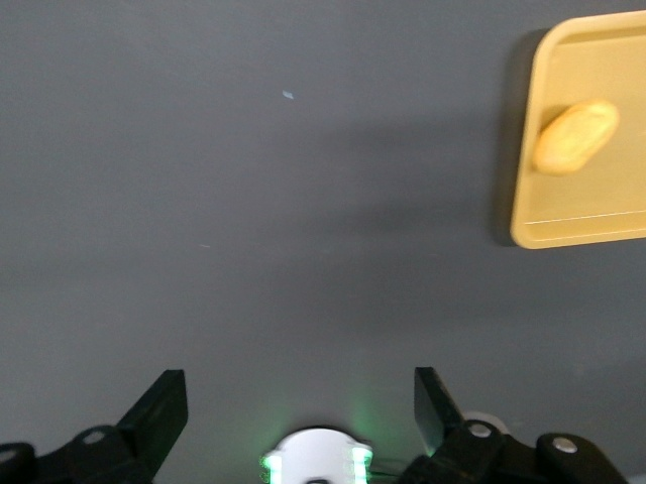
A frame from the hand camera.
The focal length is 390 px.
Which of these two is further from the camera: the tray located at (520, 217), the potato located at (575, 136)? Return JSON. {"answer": "tray"}
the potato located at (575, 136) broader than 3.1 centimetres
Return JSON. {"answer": true}
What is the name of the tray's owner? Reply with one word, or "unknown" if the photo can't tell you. Unknown
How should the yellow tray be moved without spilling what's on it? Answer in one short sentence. Keep it level and move it slowly so the item on it doesn't roll off.
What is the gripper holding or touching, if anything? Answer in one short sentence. The gripper isn't holding anything; its black fingers are open and empty.
